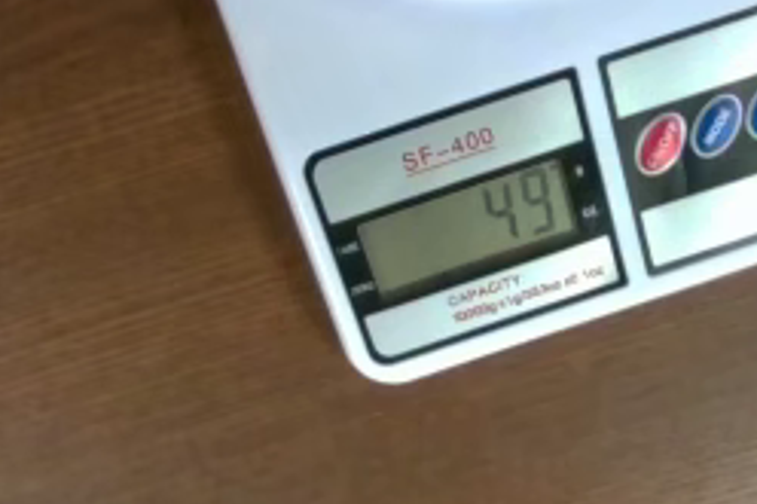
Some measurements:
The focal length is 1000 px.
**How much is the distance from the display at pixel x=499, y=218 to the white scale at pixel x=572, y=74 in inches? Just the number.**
1.5

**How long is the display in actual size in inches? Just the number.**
2.0

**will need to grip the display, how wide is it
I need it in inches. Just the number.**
0.7

